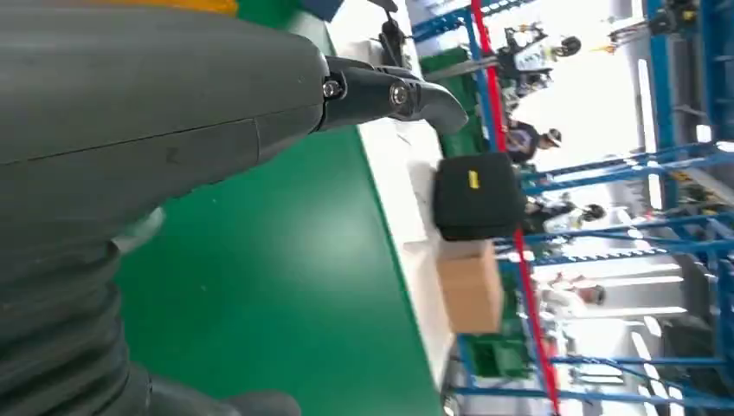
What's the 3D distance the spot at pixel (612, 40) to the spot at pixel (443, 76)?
2586 mm
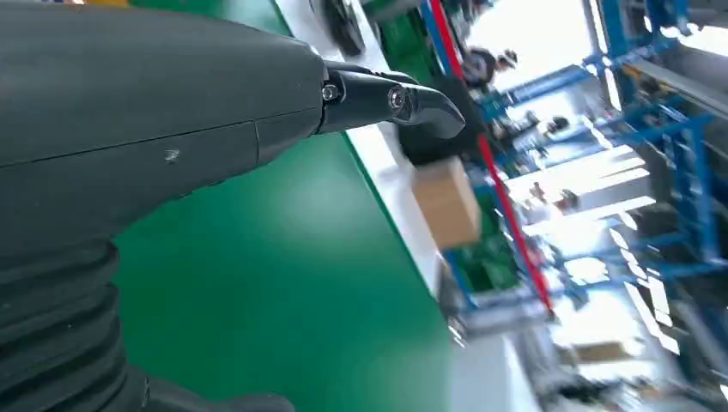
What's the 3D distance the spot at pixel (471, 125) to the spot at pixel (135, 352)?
897 mm
